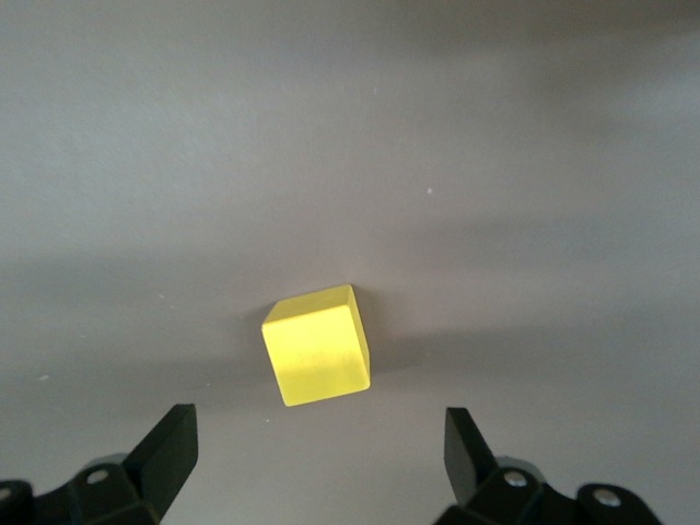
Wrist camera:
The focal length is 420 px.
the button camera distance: Not visible.
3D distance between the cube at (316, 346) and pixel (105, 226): 15.4 cm.
